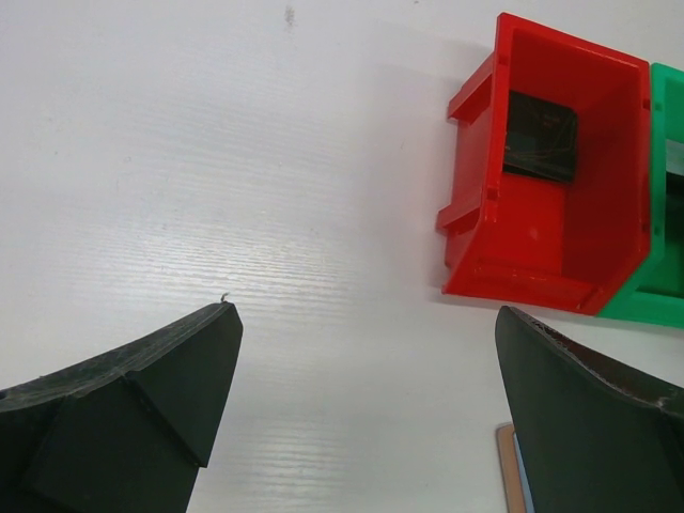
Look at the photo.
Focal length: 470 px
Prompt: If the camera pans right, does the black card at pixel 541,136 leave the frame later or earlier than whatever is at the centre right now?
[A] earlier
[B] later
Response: B

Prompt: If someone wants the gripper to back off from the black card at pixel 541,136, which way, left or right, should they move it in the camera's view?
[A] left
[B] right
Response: A

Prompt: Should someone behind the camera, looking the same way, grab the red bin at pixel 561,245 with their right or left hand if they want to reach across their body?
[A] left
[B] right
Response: A

